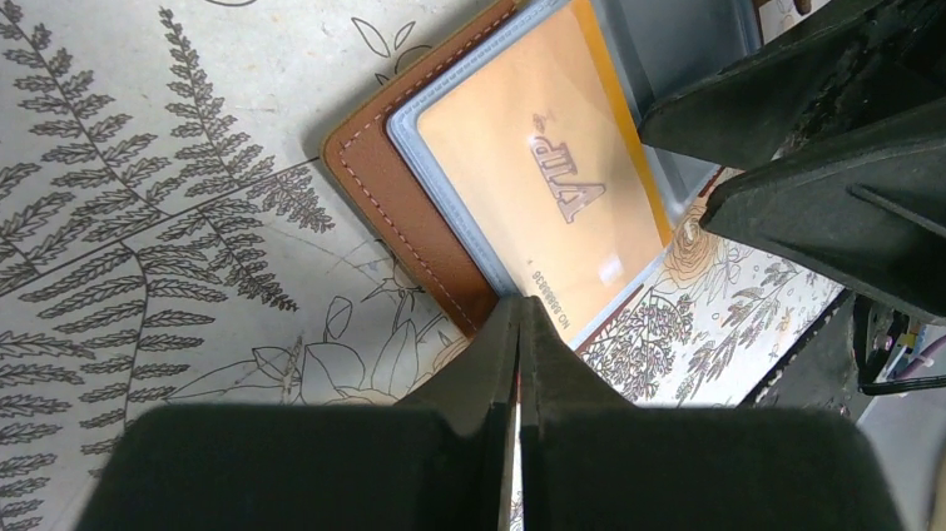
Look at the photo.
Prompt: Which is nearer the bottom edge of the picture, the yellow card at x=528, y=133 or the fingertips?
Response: the fingertips

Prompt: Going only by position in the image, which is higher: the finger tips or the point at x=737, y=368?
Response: the finger tips

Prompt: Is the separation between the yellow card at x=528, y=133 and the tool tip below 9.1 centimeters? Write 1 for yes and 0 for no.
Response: 1

